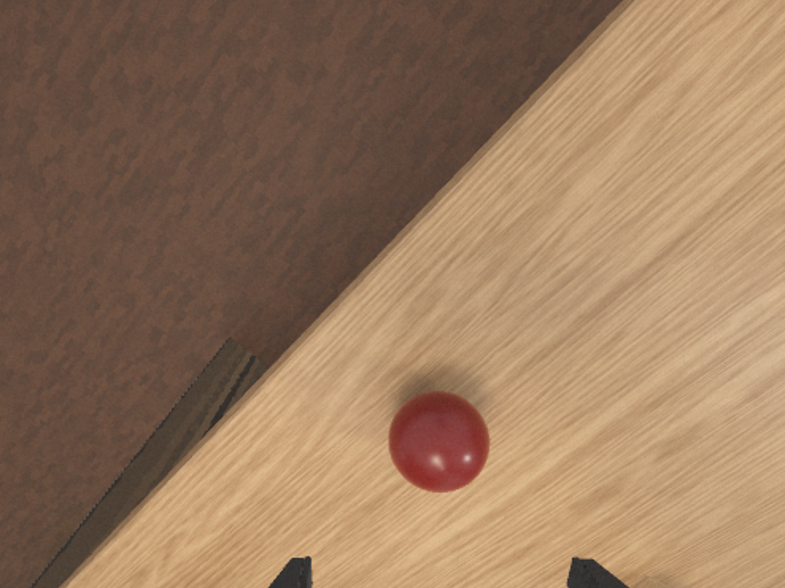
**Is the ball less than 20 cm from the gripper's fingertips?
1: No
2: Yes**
2: Yes

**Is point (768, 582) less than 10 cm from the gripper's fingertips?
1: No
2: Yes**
1: No

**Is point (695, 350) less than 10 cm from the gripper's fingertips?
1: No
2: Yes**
1: No

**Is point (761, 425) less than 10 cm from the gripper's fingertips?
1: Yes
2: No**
2: No

